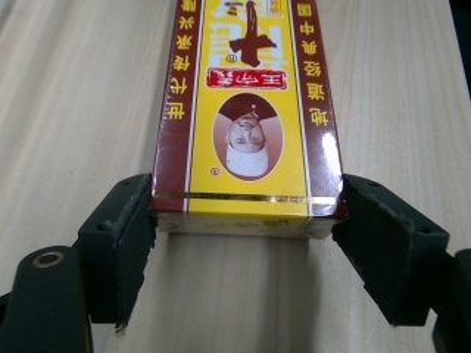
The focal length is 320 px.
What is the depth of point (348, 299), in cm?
11.5
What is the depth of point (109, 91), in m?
0.14
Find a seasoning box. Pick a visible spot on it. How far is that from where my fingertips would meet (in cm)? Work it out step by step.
Where the fingertips would meet: at (245, 198), depth ~ 11.4 cm
Seasoning box: at (246, 172), depth ~ 8.6 cm
Ahead = object depth - fingertip depth = 8.6 - 11.4 = -2.8 cm
Right of the fingertips ~ -0.2 cm
Down from the fingertips ~ -0.9 cm
Straight-line distance = sqrt(ahead**2 + right**2 + down**2) = sqrt((-2.8)**2 + (-0.2)**2 + (-0.9)**2) = 2.9 cm
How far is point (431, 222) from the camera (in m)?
0.07
